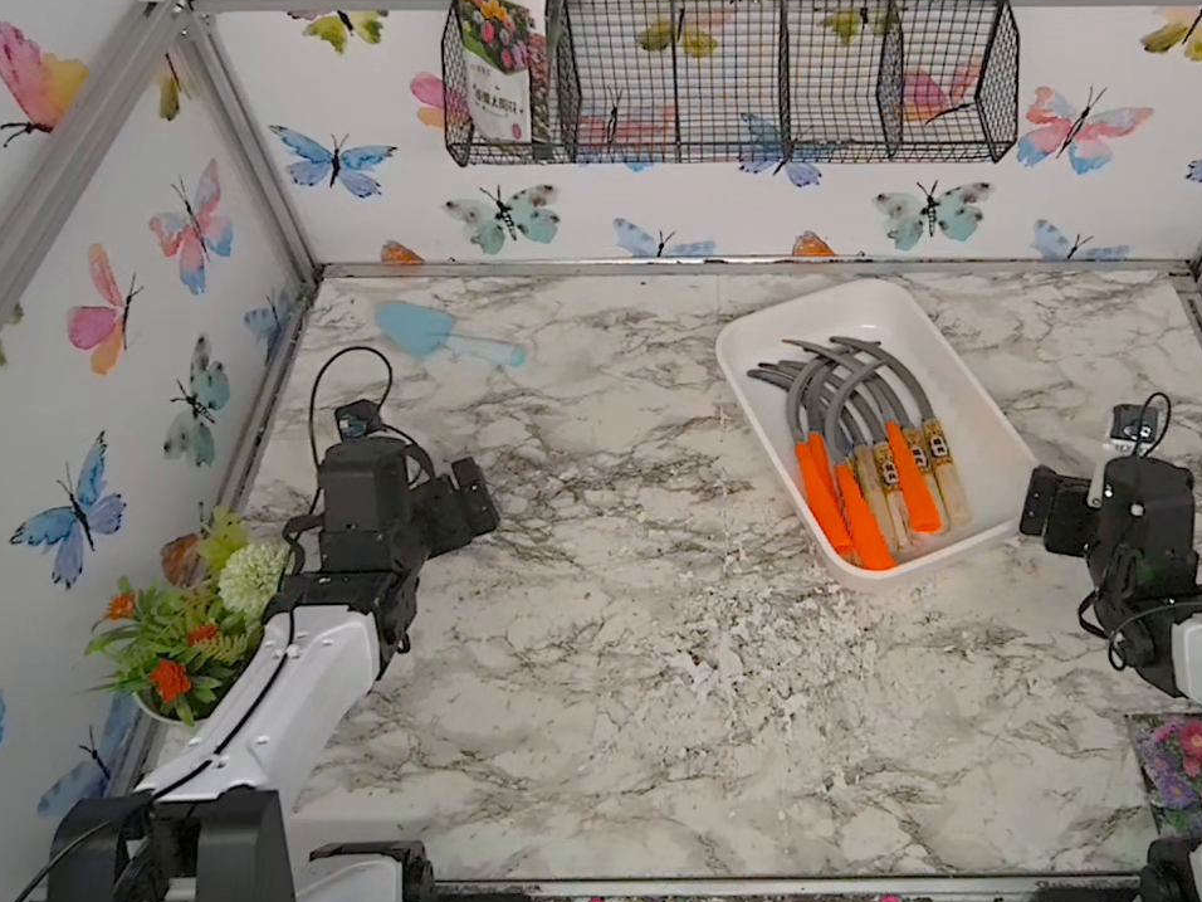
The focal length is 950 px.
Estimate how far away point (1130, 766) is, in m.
0.846
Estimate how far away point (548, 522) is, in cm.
100.0
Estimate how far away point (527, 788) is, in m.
0.836
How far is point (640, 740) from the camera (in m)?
0.861
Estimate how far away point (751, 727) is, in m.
0.869
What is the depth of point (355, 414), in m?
0.782
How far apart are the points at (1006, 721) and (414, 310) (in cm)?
82.3
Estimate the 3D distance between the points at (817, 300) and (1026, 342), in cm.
27.0
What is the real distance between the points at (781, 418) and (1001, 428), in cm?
24.1
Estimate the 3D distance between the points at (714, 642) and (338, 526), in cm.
39.4
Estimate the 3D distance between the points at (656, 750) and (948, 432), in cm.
47.1
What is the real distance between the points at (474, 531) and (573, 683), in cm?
19.0
